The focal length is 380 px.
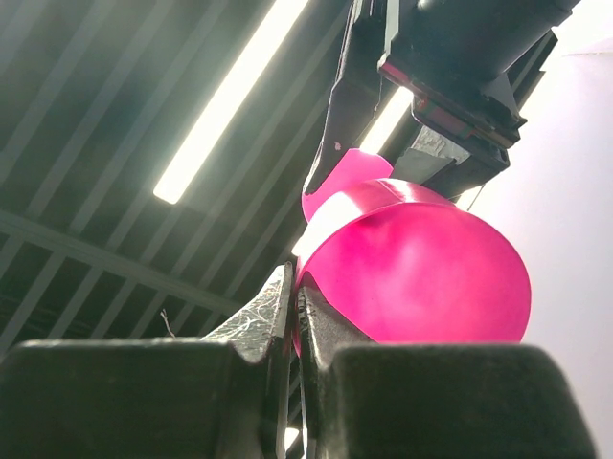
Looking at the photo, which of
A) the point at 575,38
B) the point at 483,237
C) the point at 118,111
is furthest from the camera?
the point at 118,111

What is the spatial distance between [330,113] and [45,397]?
17.7 cm

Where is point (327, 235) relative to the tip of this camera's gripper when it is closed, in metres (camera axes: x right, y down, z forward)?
(0.011, -0.018, -0.025)

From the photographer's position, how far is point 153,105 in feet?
4.89

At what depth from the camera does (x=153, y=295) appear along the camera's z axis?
1750mm

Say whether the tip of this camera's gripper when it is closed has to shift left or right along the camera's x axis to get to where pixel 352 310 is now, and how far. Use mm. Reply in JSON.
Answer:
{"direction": "right", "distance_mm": 26}

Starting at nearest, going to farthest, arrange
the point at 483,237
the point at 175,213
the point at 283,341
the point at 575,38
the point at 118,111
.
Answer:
the point at 283,341
the point at 483,237
the point at 575,38
the point at 118,111
the point at 175,213

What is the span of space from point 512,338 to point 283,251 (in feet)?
6.11

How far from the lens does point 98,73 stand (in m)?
1.39

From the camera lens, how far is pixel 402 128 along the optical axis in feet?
7.25

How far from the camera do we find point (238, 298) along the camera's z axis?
195.3 centimetres

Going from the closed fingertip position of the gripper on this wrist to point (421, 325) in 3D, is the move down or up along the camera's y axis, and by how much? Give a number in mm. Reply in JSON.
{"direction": "down", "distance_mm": 21}

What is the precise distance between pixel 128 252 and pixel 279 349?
1.73 m

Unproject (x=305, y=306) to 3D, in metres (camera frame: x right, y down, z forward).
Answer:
(0.002, 0.021, 0.104)

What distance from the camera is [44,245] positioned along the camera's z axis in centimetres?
145.1

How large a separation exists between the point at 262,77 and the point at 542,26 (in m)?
1.65

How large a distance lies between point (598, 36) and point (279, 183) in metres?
1.34

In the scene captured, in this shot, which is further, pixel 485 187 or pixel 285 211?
pixel 285 211

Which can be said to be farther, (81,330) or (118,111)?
(81,330)

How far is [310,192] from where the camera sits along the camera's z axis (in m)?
0.23

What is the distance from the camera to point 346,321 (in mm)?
92

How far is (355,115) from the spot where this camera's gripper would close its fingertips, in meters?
0.09

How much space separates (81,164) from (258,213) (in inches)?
30.70

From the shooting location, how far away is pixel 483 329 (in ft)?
0.47

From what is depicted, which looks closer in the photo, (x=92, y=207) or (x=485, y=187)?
(x=485, y=187)

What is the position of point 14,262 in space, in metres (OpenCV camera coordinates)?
(-1.121, 0.120, 1.461)

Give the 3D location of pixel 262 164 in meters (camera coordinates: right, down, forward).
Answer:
(-0.174, -0.319, 1.788)
